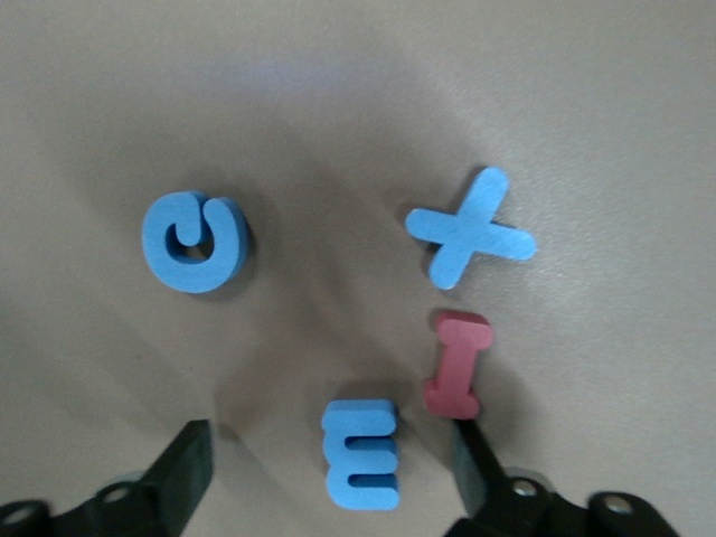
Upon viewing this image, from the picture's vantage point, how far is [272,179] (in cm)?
13.5

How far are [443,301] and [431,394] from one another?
0.029 metres

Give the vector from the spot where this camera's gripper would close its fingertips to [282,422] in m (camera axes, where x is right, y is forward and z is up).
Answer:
(-0.016, -0.015, 0.007)

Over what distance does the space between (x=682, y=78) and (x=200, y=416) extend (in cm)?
18.2

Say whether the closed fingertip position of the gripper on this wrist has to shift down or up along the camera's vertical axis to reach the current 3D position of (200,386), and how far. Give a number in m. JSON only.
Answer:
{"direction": "up", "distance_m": 0.019}

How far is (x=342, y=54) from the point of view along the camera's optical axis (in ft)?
0.414

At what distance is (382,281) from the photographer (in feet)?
0.451

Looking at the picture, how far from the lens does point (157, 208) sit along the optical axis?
0.132 m

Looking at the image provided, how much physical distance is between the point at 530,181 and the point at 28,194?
0.162 meters

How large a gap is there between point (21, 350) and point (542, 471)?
186mm

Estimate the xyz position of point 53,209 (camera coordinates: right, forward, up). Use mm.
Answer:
(-102, 143, 20)

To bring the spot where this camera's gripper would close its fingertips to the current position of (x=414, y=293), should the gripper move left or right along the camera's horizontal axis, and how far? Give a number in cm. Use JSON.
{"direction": "right", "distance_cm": 2.8}

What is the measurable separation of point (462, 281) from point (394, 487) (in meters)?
0.072

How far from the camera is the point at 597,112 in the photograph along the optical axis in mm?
123

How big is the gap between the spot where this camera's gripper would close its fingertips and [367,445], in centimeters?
2.6

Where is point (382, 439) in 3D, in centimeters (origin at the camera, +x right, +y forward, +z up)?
(0.7, 14.4, -5.6)

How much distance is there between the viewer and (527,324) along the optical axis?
13.6 centimetres

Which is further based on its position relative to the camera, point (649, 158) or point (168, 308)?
point (168, 308)

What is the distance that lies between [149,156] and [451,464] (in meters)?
0.142

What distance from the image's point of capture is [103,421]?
155 millimetres

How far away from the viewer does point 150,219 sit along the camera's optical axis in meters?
0.133

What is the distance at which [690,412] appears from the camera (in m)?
0.136

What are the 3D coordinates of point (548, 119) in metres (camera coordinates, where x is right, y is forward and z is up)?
(0.054, 0.124, 0.044)
